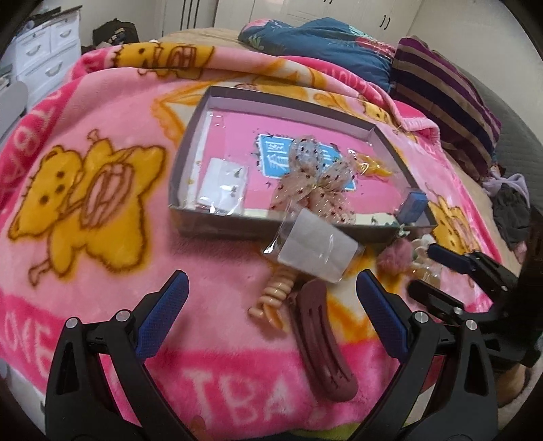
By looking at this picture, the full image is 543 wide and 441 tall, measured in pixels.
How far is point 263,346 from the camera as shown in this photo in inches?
5.15

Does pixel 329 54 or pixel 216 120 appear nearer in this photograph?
pixel 216 120

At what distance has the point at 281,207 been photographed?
185 millimetres

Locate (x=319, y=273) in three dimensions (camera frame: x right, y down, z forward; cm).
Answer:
(3.8, 4.5, 15.6)

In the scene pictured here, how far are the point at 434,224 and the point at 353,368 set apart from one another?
0.207m

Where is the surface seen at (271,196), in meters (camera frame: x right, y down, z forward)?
(0.000, -0.019, 0.209)

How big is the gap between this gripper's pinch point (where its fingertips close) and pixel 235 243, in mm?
53

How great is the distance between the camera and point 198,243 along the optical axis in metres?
0.164

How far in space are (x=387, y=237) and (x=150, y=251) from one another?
0.230m

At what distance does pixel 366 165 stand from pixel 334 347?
240 mm

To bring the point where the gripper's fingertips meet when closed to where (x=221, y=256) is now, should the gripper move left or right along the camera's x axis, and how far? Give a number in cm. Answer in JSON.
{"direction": "left", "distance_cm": 4.0}

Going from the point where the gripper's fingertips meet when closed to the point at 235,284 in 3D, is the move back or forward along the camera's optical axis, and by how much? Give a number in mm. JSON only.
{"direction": "forward", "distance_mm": 23}

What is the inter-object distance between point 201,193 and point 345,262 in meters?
0.138

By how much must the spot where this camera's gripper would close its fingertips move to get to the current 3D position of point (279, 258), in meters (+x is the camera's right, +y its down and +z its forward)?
(0.005, -0.006, 0.008)

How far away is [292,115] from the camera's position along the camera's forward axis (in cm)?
31.2

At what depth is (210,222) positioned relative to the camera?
147mm

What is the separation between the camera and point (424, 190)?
324mm

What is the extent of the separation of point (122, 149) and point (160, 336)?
0.749 ft

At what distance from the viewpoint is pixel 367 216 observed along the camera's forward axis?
0.232 metres

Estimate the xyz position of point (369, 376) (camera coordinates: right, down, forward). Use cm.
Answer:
(8.9, 14.6, 13.2)

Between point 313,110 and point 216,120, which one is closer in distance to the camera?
point 216,120

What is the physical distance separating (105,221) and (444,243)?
0.449 metres

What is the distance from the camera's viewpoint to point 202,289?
144 millimetres

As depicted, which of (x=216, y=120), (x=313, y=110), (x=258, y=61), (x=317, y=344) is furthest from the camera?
(x=258, y=61)

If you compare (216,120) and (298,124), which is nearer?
(216,120)

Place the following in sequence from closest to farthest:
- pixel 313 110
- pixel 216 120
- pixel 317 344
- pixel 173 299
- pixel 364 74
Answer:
pixel 173 299 → pixel 317 344 → pixel 216 120 → pixel 313 110 → pixel 364 74

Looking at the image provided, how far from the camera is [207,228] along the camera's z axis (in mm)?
154
